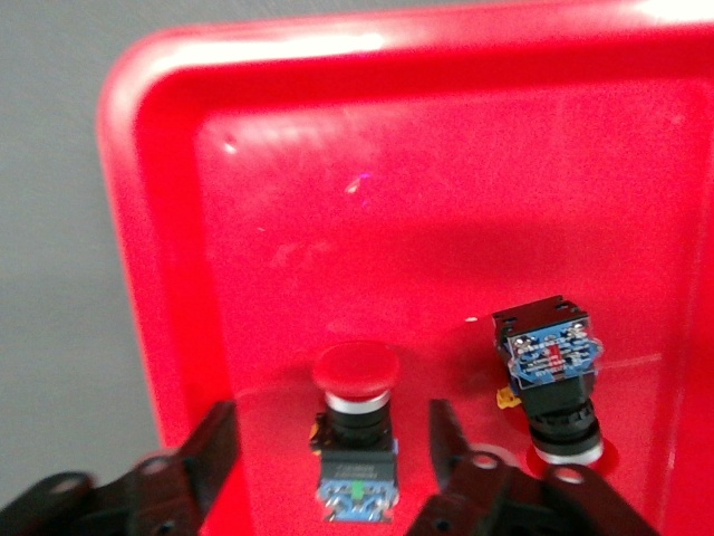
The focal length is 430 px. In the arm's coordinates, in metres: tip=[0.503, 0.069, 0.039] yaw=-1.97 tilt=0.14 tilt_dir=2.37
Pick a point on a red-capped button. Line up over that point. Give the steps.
Red-capped button: pixel (355, 371)
Going straight down, the gripper lands at: (338, 410)
Offset right in the image: about 0.007 m
Offset up in the image: about 0.013 m
Image right, in the arm's axes = (cos(yaw), sin(yaw)) = (cos(-1.97), sin(-1.97)) = (-0.389, -0.921)
Image up, in the arm's axes = (-sin(yaw), cos(yaw)) = (0.921, -0.389)
Move = offset right * image right + offset up * image up = 0.007 * (-0.389, -0.921) + 0.013 * (0.921, -0.389) = (0.009, -0.012) m
New position = tip + move = (0.503, 0.069) + (0.009, -0.012) = (0.512, 0.057) m
Length of the move = sqrt(0.009^2 + (-0.012)^2) = 0.015 m
Lined up before the move (within 0.02 m)? 0.015 < 0.02, so yes
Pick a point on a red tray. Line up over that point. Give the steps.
Red tray: pixel (393, 178)
Going straight down, the gripper lands at: (338, 410)
Offset right in the image: about 0.024 m
Offset up in the image: about 0.096 m
Image right, in the arm's axes = (cos(yaw), sin(yaw)) = (cos(-1.97), sin(-1.97)) = (-0.389, -0.921)
Image up, in the arm's axes = (-sin(yaw), cos(yaw)) = (0.921, -0.389)
Move = offset right * image right + offset up * image up = 0.024 * (-0.389, -0.921) + 0.096 * (0.921, -0.389) = (0.079, -0.059) m
New position = tip + move = (0.503, 0.069) + (0.079, -0.059) = (0.582, 0.010) m
Length of the move = sqrt(0.079^2 + (-0.059)^2) = 0.099 m
Lined up before the move (within 0.02 m)? 0.099 >= 0.02, so no
